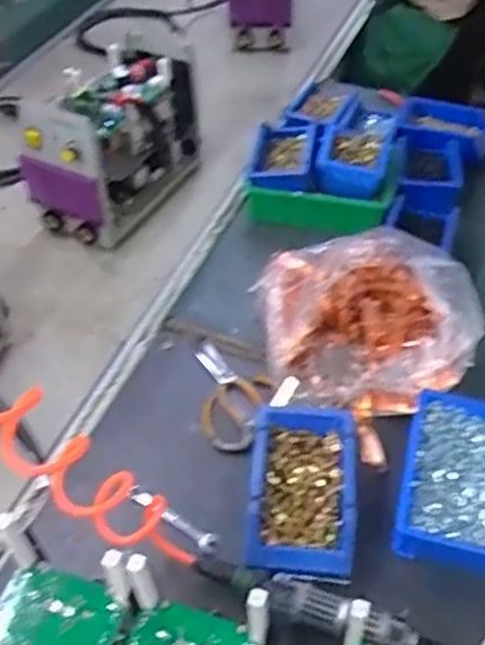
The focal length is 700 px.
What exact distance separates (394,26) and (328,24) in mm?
203

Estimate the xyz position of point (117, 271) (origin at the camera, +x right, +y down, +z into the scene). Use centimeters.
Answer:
(-20.2, -8.2, 112.9)

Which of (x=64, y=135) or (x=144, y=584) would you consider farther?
(x=64, y=135)

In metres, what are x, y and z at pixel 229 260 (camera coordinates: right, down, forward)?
(-0.021, -0.100, 1.121)

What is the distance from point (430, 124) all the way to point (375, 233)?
438 millimetres

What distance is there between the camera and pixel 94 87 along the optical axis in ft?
3.654

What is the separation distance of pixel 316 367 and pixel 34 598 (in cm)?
42.0

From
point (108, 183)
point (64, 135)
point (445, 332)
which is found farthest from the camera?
point (108, 183)

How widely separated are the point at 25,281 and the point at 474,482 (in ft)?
2.380

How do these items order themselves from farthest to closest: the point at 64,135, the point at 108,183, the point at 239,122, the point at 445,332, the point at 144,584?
the point at 239,122 > the point at 108,183 > the point at 64,135 > the point at 445,332 > the point at 144,584

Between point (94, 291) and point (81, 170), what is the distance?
192mm

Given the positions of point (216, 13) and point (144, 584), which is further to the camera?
point (216, 13)

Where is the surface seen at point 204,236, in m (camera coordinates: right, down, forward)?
(-0.064, -0.145, 1.173)

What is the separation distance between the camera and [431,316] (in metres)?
0.899

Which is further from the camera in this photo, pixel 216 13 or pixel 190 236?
pixel 216 13

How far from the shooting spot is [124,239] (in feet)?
3.869

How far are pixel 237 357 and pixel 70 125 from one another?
16.90 inches

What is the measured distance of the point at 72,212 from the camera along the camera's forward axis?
111.2cm

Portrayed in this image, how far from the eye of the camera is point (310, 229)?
1102 millimetres

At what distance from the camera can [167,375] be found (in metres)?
0.983

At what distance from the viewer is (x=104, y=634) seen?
0.620 meters

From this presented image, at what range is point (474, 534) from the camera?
0.769m

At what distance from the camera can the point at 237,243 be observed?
1137 millimetres
